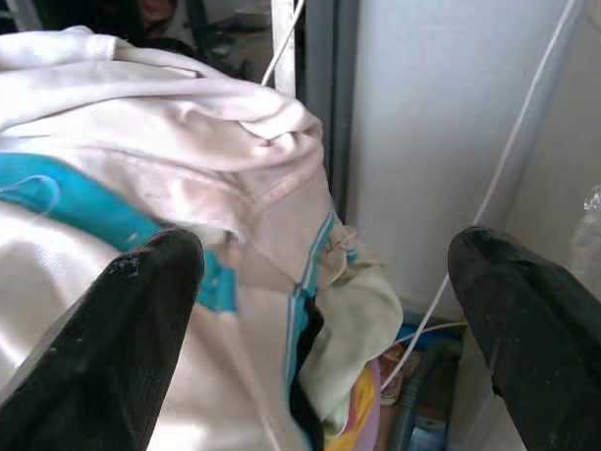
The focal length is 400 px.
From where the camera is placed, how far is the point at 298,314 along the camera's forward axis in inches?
8.70

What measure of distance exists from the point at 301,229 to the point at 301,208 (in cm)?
1.4

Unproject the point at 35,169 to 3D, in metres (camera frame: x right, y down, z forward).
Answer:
(-0.115, -0.024, 0.174)

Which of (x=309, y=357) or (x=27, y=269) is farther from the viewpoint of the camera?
(x=309, y=357)

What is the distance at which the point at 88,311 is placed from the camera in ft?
0.21

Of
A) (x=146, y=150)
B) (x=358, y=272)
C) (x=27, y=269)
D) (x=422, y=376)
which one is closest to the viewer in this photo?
(x=27, y=269)

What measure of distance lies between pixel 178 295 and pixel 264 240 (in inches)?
5.34

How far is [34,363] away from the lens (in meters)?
0.06

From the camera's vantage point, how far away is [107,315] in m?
0.06

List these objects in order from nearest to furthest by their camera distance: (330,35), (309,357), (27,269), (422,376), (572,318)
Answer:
(572,318)
(27,269)
(309,357)
(330,35)
(422,376)

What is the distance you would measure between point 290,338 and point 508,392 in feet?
0.46

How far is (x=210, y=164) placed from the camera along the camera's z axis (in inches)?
8.22

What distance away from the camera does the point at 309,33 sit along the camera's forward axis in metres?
0.68

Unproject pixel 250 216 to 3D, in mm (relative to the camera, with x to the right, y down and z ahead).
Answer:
(-27, -5, 219)

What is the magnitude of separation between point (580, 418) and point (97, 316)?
0.248 feet

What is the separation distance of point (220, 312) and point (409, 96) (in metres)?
0.66

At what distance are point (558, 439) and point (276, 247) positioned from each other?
6.88 inches

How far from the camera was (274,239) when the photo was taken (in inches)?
9.04

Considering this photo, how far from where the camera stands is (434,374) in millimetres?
881

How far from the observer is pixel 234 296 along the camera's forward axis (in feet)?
0.61

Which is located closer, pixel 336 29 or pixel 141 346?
pixel 141 346

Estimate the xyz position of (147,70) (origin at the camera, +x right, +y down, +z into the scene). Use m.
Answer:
(-0.083, -0.084, 0.217)

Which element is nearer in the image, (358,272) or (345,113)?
(358,272)
